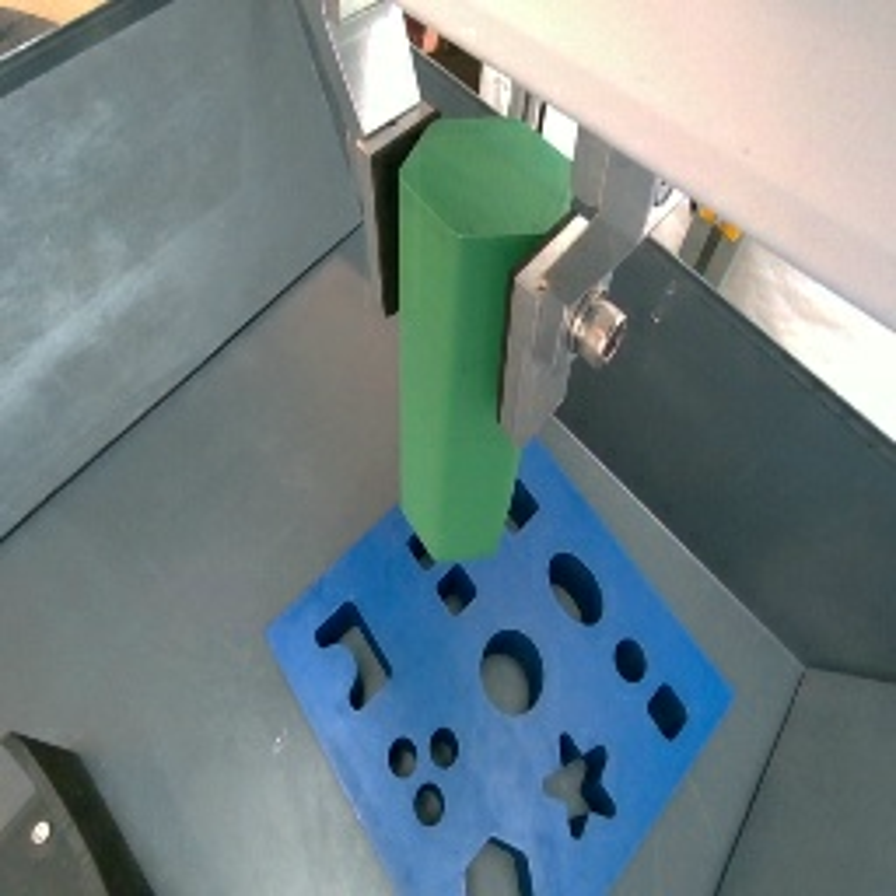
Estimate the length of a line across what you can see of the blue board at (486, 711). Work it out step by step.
Real size ≈ 22.9 cm
Endpoints: (357, 811), (648, 586)
Apparent size = √((648 - 357)² + (811 - 586)²) = 368 px
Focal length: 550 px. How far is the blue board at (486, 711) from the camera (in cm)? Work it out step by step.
Depth = focal length · real size / apparent size = 550 · 22.9 / 368 = 34.2 cm
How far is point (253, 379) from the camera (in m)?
0.504
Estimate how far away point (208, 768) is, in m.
0.382
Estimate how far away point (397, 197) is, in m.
0.130
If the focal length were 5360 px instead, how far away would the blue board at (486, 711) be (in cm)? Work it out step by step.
Depth = focal length · real size / apparent size = 5360 · 22.9 / 368 = 333.5 cm
